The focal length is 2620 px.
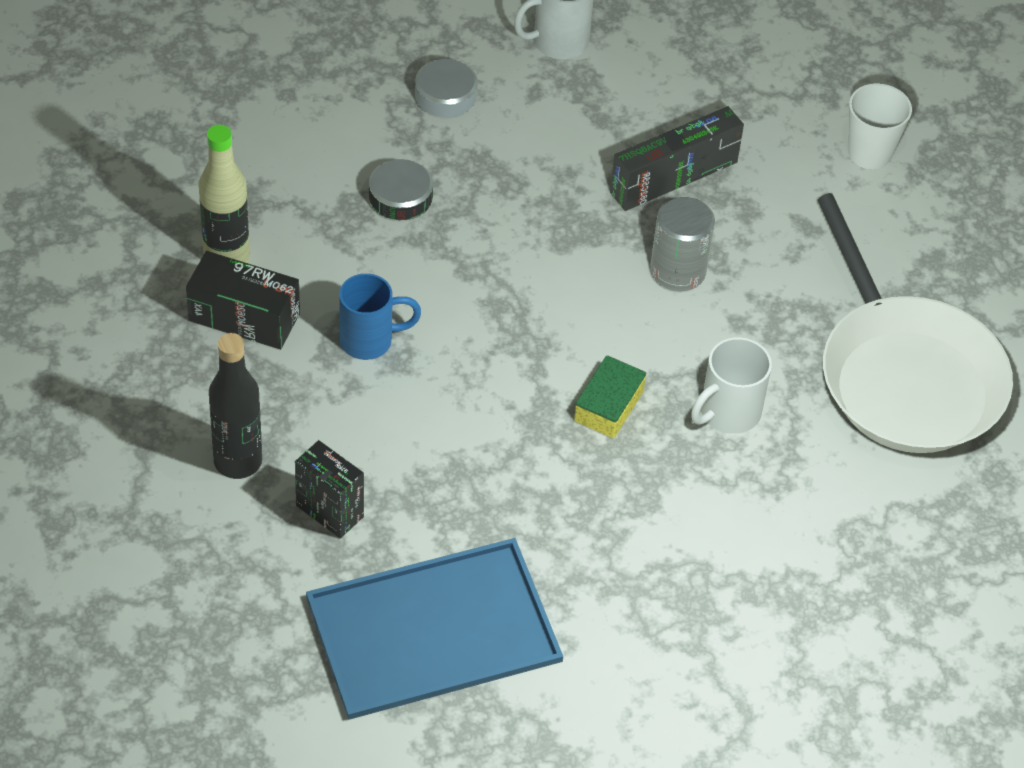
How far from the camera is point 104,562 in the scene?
3.116m

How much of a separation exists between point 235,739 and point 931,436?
956 mm

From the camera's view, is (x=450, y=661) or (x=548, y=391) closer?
(x=450, y=661)

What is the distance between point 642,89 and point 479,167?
0.273 meters

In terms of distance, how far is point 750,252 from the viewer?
3.457 m

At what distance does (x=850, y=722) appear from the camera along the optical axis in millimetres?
3032

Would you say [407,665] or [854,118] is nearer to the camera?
[407,665]

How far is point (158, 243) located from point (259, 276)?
0.192 m

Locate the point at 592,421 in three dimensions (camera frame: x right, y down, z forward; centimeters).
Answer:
(10.0, 4.7, 325.4)

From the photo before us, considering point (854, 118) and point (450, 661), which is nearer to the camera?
point (450, 661)

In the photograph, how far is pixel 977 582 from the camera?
10.361 feet

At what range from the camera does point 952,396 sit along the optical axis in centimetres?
332.3

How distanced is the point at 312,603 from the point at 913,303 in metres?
0.882

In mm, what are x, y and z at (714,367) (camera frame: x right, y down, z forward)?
(253, -21, 3271)

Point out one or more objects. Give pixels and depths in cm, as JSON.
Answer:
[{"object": "cup", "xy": [876, 124], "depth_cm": 357.1}, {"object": "bottle", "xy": [235, 413], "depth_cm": 309.1}]

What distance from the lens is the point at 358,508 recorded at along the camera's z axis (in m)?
3.144

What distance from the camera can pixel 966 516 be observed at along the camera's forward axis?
10.552 ft

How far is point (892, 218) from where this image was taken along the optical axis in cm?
350.5
